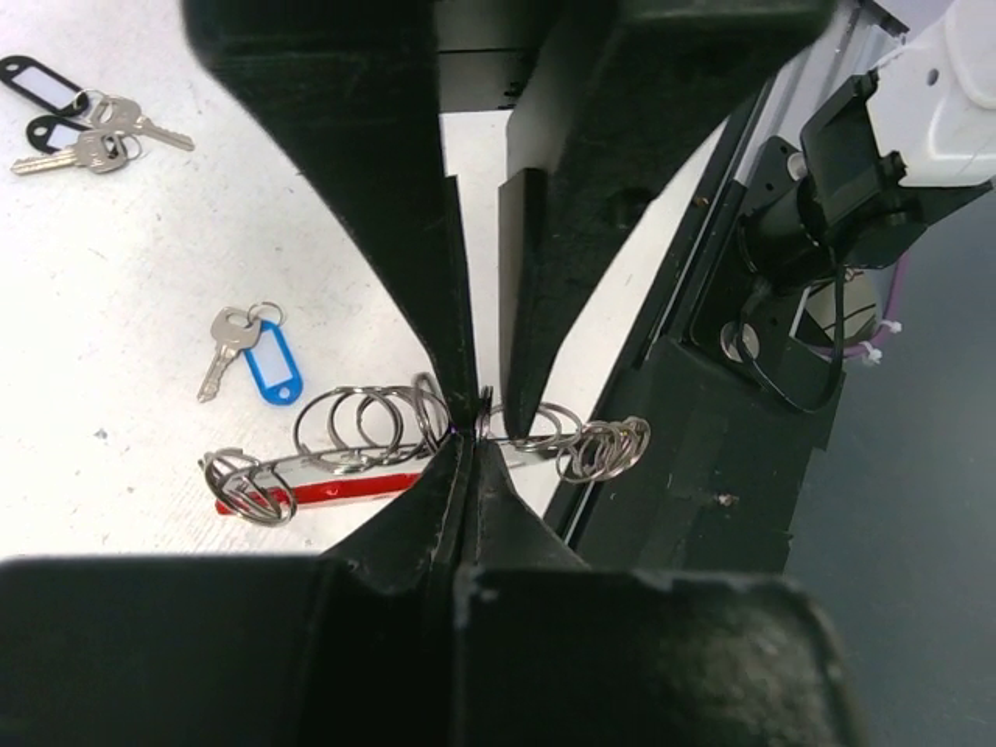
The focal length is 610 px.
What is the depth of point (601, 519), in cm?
36.0
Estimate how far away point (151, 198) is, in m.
0.33
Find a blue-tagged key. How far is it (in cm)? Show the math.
Position in the image: (271, 361)
Edges: (259, 336), (289, 403)
Size in pixels = √((289 − 259)² + (403 − 336)²) = 73 px
Real size ≈ 4.0 cm
Depth = focal length × real size ÷ size in pixels = 610 × 4.0 ÷ 73 = 33.4 cm
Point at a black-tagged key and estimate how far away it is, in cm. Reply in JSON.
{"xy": [25, 77], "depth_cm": 32.7}
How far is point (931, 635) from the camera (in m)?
0.40
